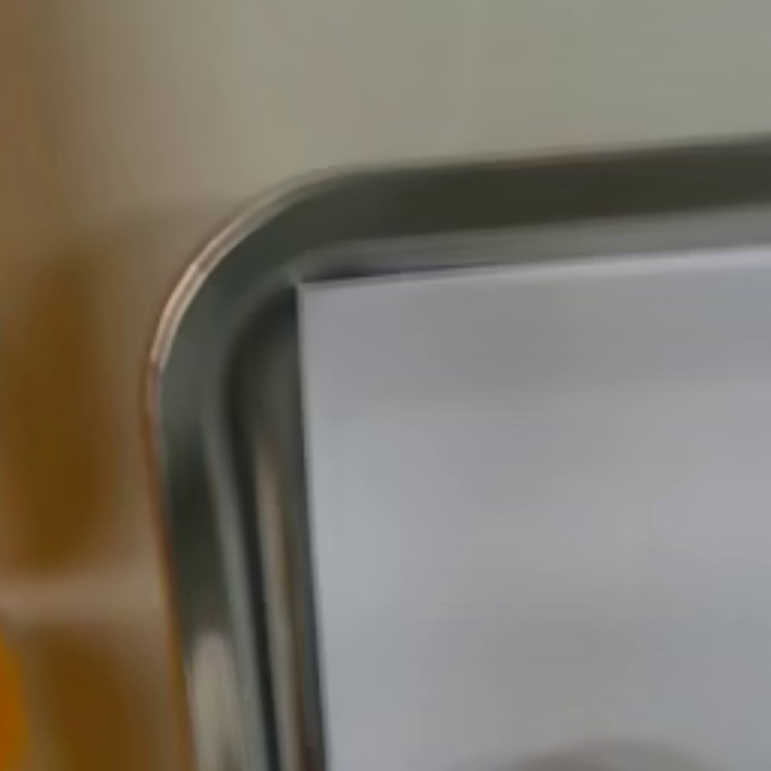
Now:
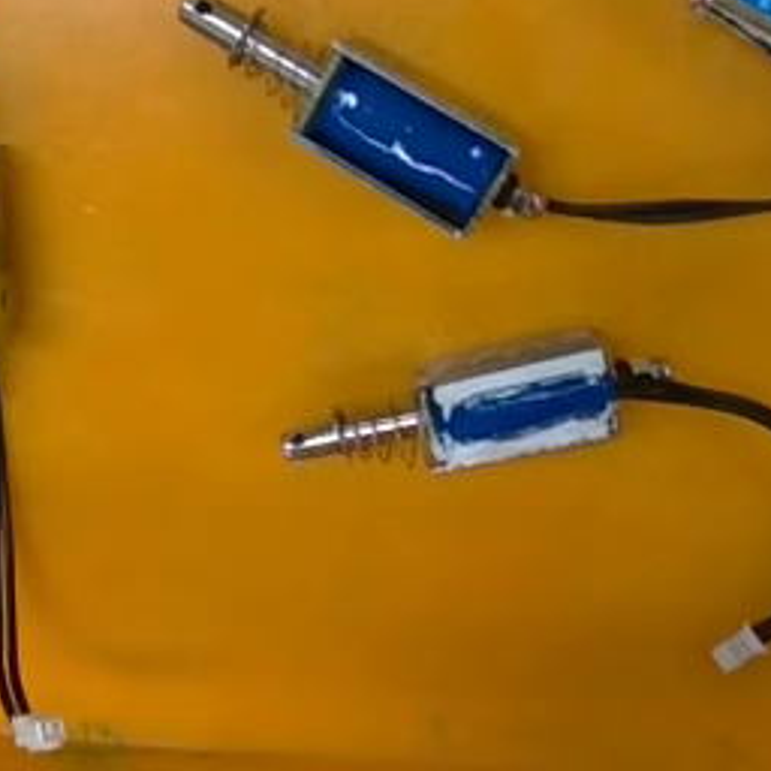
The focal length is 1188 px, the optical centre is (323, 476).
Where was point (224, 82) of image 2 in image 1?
out of view
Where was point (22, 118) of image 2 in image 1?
out of view
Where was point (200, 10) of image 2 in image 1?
out of view
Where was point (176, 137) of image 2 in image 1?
out of view
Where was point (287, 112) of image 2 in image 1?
out of view
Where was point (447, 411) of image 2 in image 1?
out of view
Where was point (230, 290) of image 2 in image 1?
out of view
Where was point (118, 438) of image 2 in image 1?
out of view
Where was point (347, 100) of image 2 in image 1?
out of view
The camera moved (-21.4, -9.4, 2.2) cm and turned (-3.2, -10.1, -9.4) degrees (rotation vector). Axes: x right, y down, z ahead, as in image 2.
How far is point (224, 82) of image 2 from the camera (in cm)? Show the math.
Same point in image 1: out of view, so can't triangulate
Depth by eye: about 18.0 cm
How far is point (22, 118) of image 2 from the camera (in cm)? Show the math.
Same point in image 1: out of view, so can't triangulate
Depth by eye: about 18.4 cm
